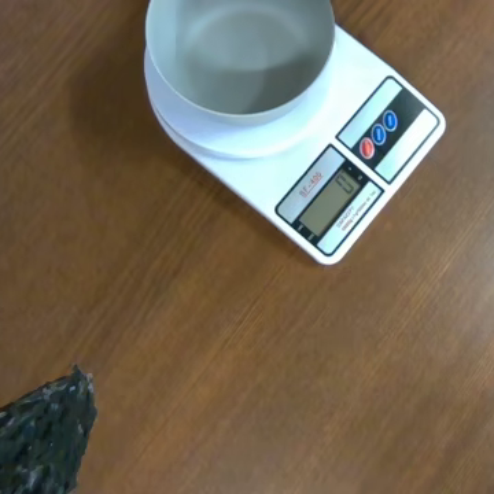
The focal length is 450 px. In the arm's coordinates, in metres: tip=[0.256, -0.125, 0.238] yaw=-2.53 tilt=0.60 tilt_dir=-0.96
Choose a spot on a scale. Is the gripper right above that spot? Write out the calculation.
Scale: pixel (317, 165)
Where the gripper would land: (305, 338)
Gap right in the image: about 0.007 m
Gap up in the image: about 0.129 m
Image right, in the arm's axes = (cos(yaw), sin(yaw)) = (cos(-2.53), sin(-2.53)) = (-0.819, -0.574)
Image up, in the arm's axes = (-sin(yaw), cos(yaw)) = (0.574, -0.819)
Move = gap right * image right + gap up * image up = 0.007 * (-0.819, -0.574) + 0.129 * (0.574, -0.819) = (0.068, -0.110) m
Target = tip + move = (0.256, -0.125) + (0.068, -0.110) = (0.324, -0.235) m
Length of the move = sqrt(0.068^2 + (-0.110)^2) = 0.129 m
Lined up (within 0.02 m)? 0.129 >= 0.02, so no
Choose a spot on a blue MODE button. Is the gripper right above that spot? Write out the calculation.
Blue MODE button: pixel (391, 121)
Where the gripper would land: (305, 338)
Gap right in the image: about 0.065 m
Gap up in the image: about 0.167 m
Image right, in the arm's axes = (cos(yaw), sin(yaw)) = (cos(-2.53), sin(-2.53)) = (-0.819, -0.574)
Image up, in the arm's axes = (-sin(yaw), cos(yaw)) = (0.574, -0.819)
Move = gap right * image right + gap up * image up = 0.065 * (-0.819, -0.574) + 0.167 * (0.574, -0.819) = (0.043, -0.174) m
Target = tip + move = (0.256, -0.125) + (0.043, -0.174) = (0.299, -0.299) m
Length of the move = sqrt(0.043^2 + (-0.174)^2) = 0.179 m
Lined up (within 0.02 m)? 0.179 >= 0.02, so no
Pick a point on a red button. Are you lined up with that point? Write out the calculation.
Red button: pixel (367, 146)
Where the gripper would land: (305, 338)
Gap right in the image: about 0.045 m
Gap up in the image: about 0.147 m
Image right, in the arm's axes = (cos(yaw), sin(yaw)) = (cos(-2.53), sin(-2.53)) = (-0.819, -0.574)
Image up, in the arm's axes = (-sin(yaw), cos(yaw)) = (0.574, -0.819)
Move = gap right * image right + gap up * image up = 0.045 * (-0.819, -0.574) + 0.147 * (0.574, -0.819) = (0.048, -0.146) m
Target = tip + move = (0.256, -0.125) + (0.048, -0.146) = (0.304, -0.271) m
Length of the move = sqrt(0.048^2 + (-0.146)^2) = 0.154 m
Lined up (within 0.02 m)? 0.154 >= 0.02, so no
